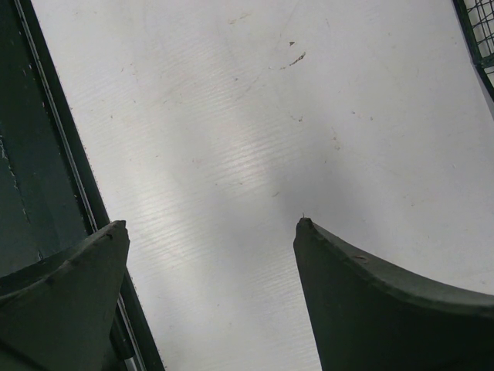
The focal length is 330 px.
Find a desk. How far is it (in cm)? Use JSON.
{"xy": [218, 108], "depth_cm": 32.5}
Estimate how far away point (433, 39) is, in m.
0.291
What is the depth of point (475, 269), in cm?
28.9
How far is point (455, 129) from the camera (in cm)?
28.9
